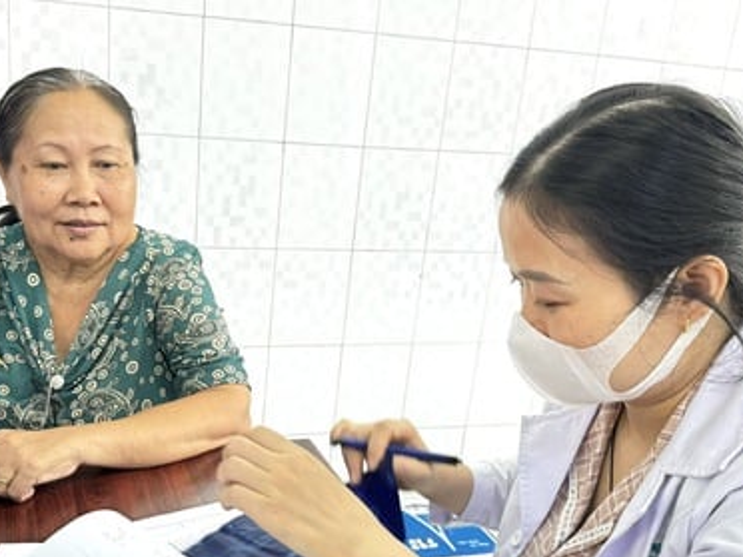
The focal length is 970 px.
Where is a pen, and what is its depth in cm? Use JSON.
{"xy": [400, 452], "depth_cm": 87.7}
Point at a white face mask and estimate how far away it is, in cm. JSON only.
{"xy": [594, 360], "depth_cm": 77.1}
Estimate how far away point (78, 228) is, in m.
1.059
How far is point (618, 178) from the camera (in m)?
0.713
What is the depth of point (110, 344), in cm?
109.6
